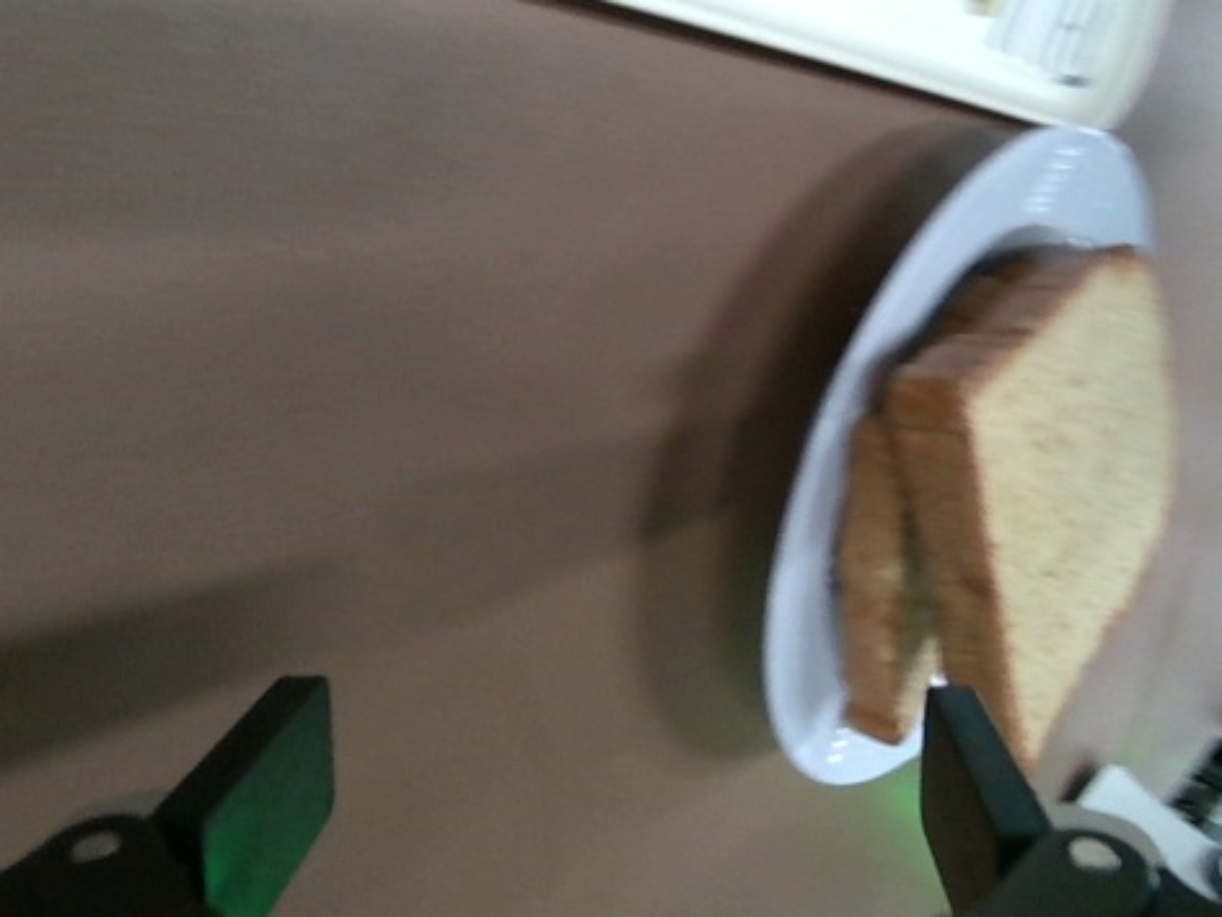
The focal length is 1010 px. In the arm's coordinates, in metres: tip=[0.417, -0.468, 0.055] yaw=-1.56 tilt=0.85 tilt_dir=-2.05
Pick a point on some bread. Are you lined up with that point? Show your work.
Bread: pixel (1062, 475)
Going straight down, the gripper lands at: (418, 570)
Error right in the image ~ 0.153 m
Error up in the image ~ -0.019 m (measured parallel to the ground, though from here the point appears above the landing spot)
Image right, in the arm's axes = (cos(yaw), sin(yaw)) = (cos(-1.56), sin(-1.56)) = (0.011, -1.000)
Image up, in the arm's axes = (-sin(yaw), cos(yaw)) = (1.000, 0.011)
Move = error right * image right + error up * image up = 0.153 * (0.011, -1.000) + (-0.019) * (1.000, 0.011) = (-0.017, -0.153) m
New position = tip + move = (0.417, -0.468) + (-0.017, -0.153) = (0.400, -0.621) m
Length of the move = sqrt((-0.017)**2 + (-0.153)**2) = 0.154 m
Lined up (within 0.02 m)? 0.154 >= 0.02, so no
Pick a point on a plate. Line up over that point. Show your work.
Plate: pixel (819, 584)
Going straight down, the gripper lands at: (418, 570)
Error right in the image ~ 0.101 m
Error up in the image ~ -0.046 m
Image right, in the arm's axes = (cos(yaw), sin(yaw)) = (cos(-1.56), sin(-1.56)) = (0.011, -1.000)
Image up, in the arm's axes = (-sin(yaw), cos(yaw)) = (1.000, 0.011)
Move = error right * image right + error up * image up = 0.101 * (0.011, -1.000) + (-0.046) * (1.000, 0.011) = (-0.045, -0.102) m
New position = tip + move = (0.417, -0.468) + (-0.045, -0.102) = (0.372, -0.570) m
Length of the move = sqrt((-0.045)**2 + (-0.102)**2) = 0.111 m
Lined up before the move (within 0.02 m)? 0.111 >= 0.02, so no
